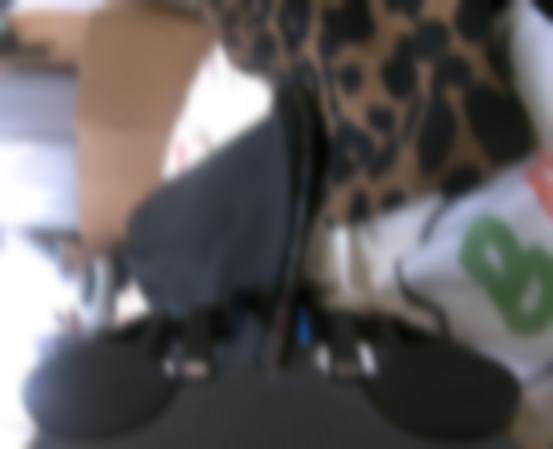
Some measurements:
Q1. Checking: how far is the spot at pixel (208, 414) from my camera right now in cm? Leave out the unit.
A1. 3.9

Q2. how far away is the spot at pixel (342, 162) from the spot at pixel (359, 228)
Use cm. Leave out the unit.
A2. 2.7

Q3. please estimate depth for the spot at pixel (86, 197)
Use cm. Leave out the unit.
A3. 52.0

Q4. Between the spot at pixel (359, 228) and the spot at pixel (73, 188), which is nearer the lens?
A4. spot at pixel (359, 228)

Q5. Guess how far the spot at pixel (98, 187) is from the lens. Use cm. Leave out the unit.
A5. 50.1

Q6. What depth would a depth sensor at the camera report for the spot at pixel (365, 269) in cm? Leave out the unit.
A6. 9.5

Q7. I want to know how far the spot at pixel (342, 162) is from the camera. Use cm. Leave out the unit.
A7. 9.4

